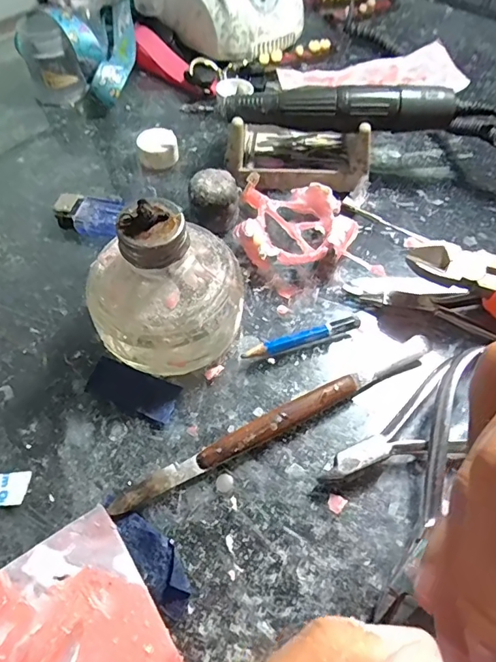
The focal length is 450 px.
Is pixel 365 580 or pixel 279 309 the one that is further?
pixel 279 309

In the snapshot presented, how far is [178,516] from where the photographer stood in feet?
0.65

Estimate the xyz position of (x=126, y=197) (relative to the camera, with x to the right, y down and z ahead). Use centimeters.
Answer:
(-8.4, -9.2, 31.0)

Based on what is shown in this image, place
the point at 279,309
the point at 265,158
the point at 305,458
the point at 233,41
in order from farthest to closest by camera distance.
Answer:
the point at 233,41 → the point at 265,158 → the point at 279,309 → the point at 305,458

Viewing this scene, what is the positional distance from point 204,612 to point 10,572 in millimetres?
79

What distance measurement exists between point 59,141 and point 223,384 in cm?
24.3

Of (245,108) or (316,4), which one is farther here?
(316,4)

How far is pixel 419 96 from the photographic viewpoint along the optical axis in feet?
0.92

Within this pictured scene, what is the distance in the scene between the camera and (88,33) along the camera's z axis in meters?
0.34

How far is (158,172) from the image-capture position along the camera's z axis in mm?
325

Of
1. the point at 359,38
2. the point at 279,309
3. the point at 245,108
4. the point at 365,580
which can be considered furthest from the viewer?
the point at 359,38

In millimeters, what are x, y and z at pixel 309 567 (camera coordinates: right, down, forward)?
(26, 100, 190)

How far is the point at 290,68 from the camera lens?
397mm

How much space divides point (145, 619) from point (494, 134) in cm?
33.5

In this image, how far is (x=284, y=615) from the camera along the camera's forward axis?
0.18 meters

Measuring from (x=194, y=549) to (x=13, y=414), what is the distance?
0.11 metres

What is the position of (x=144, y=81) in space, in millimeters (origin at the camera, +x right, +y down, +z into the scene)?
(-89, -214, 388)

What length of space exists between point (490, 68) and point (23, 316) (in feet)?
1.45

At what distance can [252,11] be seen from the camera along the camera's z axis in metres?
0.38

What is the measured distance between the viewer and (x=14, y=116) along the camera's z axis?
360mm

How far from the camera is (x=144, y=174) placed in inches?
12.64

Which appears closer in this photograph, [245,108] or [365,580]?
[365,580]
